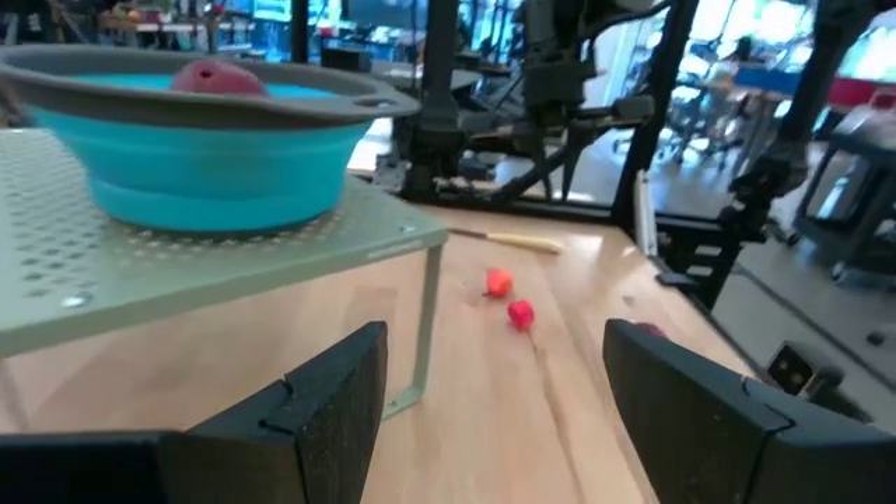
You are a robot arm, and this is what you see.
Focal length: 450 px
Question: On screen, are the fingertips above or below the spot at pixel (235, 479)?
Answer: Above

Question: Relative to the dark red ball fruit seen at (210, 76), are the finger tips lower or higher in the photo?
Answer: Lower

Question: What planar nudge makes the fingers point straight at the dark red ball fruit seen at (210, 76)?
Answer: Left 11.5 centimeters and up 6.2 centimeters

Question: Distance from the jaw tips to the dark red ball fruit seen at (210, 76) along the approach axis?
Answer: 11.3 centimeters

